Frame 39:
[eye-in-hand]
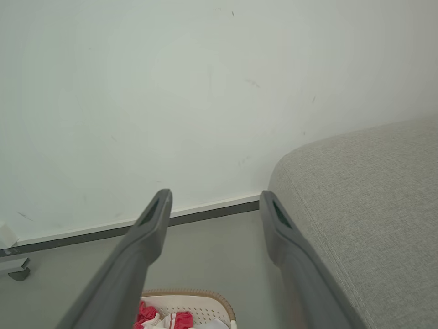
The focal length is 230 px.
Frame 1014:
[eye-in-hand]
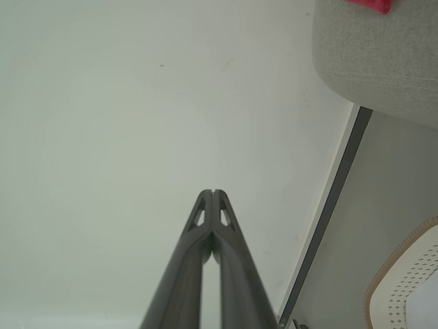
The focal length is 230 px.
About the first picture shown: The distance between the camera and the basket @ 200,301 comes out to 43 centimeters.
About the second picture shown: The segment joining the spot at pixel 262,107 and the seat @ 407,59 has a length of 44 centimeters.
